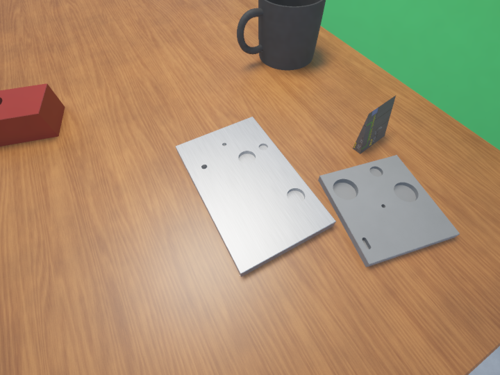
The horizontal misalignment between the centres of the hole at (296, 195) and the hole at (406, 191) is 11.3 centimeters.
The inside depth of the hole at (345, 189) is 0.7 centimeters.
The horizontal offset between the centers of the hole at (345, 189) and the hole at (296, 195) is 5.3 centimeters.
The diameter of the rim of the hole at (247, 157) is 1.9 centimeters.
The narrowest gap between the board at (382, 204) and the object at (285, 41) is 19.6 centimeters.
